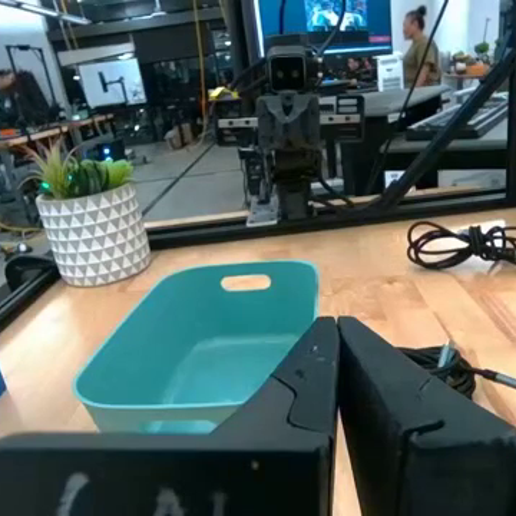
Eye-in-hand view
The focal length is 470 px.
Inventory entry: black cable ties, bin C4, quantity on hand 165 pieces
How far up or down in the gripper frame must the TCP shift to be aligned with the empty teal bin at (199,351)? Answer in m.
0.178 m down
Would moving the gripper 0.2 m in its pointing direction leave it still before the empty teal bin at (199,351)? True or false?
true
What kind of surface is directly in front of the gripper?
A light wooden tabletop
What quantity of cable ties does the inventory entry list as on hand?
165 pieces
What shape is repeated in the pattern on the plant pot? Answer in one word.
Triangle
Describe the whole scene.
A teal bin sits on a light wooden table in front of a black gripper, with a potted plant to the left and coiled black cables to the right. Behind a dark frame at the table's edge is a black mechanical device. Further back is a busy workspace with desks, screens and a person near a large monitor.
